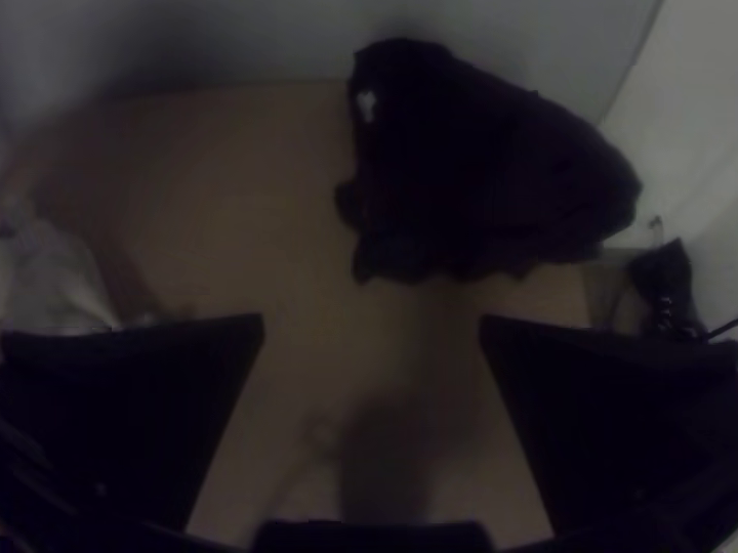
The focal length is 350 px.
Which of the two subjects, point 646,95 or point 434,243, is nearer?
point 434,243

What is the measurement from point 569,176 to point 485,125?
0.10m

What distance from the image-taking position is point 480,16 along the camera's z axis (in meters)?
0.50

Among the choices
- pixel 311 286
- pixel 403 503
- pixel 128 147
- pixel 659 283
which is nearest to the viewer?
pixel 403 503

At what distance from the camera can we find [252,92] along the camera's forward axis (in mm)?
524

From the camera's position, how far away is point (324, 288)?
38.2cm

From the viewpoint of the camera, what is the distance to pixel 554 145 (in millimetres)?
284

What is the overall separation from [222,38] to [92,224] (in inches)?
17.46

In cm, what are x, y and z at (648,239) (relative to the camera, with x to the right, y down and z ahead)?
(120.3, -12.0, 116.2)

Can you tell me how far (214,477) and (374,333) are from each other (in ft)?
0.76

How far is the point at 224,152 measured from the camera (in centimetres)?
46.4

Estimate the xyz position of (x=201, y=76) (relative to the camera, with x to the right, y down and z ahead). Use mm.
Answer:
(-379, -433, 625)

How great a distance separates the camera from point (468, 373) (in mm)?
346

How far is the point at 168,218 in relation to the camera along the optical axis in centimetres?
41.5

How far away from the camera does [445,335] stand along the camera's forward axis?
14.28 inches

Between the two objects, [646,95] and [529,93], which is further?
[646,95]

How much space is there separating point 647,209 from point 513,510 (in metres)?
1.22
